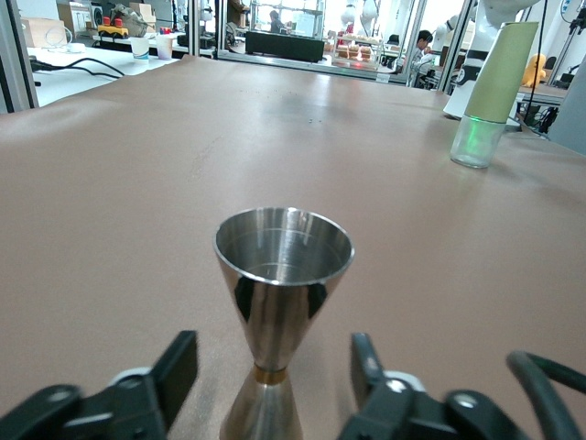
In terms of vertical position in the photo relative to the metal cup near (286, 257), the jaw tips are further down.
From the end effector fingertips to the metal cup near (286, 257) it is 5 centimeters.
